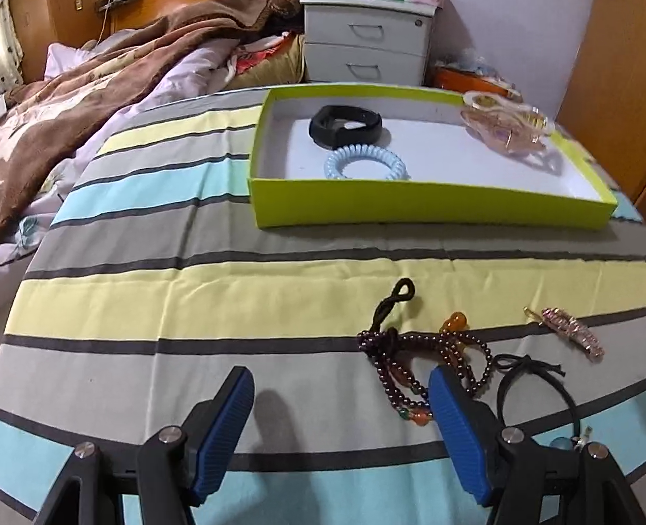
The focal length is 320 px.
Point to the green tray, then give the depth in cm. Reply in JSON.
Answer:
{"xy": [428, 201], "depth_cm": 17.0}

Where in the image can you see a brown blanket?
(61, 103)

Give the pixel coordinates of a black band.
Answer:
(345, 126)

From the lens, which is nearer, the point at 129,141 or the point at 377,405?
the point at 377,405

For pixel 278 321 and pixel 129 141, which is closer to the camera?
pixel 278 321

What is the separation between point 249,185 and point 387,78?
92.6 cm

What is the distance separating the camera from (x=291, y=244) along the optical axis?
176mm

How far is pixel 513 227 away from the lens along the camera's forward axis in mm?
188

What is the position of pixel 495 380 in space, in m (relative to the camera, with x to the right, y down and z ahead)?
(0.081, 0.054, 0.125)

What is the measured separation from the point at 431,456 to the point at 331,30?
1.055 m

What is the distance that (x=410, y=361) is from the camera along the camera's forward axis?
133mm

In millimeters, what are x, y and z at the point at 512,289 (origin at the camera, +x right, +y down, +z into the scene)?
(107, 14, 157)

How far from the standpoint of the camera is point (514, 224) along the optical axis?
188mm

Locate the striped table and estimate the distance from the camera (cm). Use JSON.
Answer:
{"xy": [190, 294], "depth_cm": 15.4}

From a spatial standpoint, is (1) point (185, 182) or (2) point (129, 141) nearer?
(1) point (185, 182)

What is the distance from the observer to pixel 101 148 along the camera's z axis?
0.272 metres

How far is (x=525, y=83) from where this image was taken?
101.2 centimetres

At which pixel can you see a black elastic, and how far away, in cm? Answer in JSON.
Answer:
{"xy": [536, 382], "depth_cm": 12.3}

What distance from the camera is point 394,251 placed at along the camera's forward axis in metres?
0.173

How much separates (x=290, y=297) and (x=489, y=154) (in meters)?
0.219

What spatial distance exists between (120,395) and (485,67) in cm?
144.0

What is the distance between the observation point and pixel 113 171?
236mm

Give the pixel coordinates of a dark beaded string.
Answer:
[428,356]
